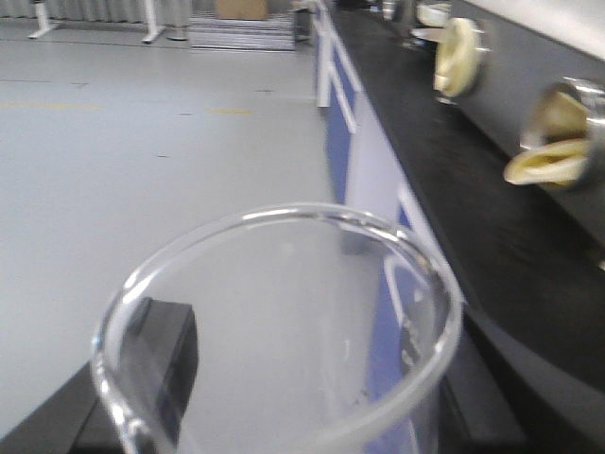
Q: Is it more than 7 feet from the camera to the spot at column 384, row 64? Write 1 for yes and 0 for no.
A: 0
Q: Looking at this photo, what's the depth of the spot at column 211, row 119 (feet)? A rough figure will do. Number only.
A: 10
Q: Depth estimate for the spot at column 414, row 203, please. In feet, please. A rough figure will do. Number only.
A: 3
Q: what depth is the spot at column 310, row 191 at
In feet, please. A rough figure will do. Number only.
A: 7
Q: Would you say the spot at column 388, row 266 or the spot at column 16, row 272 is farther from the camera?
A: spot at column 16, row 272
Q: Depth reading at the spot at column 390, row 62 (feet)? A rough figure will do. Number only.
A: 5
